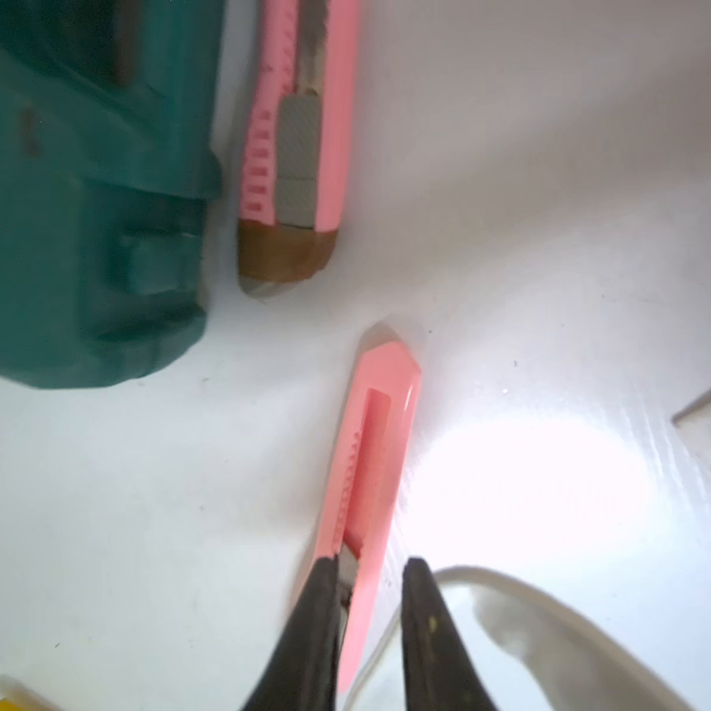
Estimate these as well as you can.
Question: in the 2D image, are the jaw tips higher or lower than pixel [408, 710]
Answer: higher

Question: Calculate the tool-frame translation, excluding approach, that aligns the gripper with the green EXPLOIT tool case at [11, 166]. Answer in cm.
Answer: 8.5 centimetres to the left / 8.3 centimetres up

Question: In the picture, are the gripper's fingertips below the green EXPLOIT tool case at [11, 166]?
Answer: yes

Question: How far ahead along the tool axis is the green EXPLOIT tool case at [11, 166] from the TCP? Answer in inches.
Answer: about 1.6 inches

